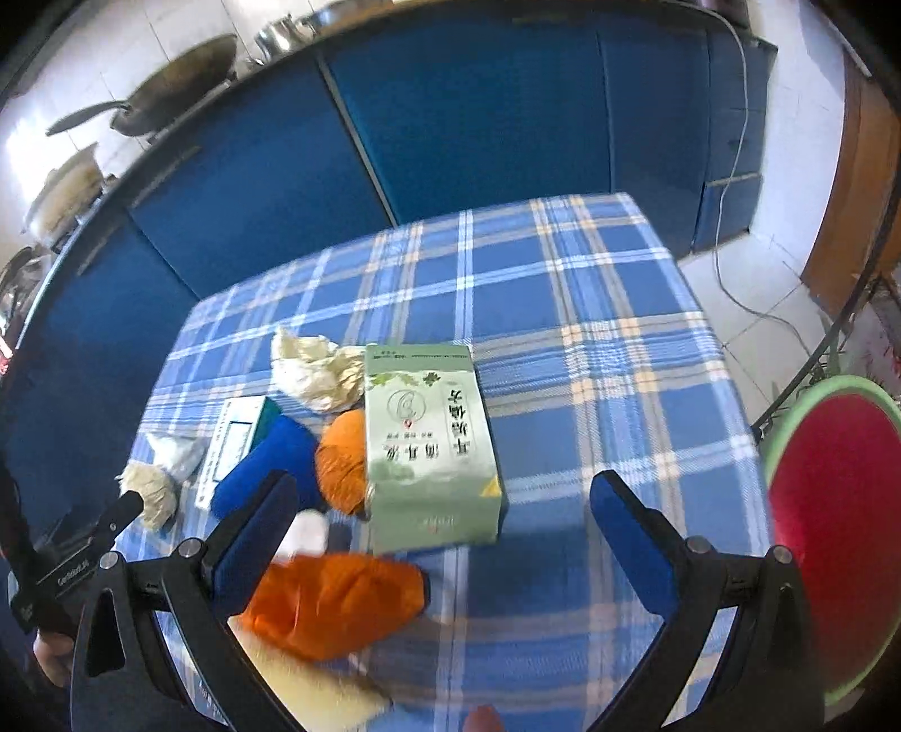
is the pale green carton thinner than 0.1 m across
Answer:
yep
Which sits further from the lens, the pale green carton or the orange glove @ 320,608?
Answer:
the pale green carton
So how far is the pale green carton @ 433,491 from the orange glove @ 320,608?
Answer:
about 0.070 m
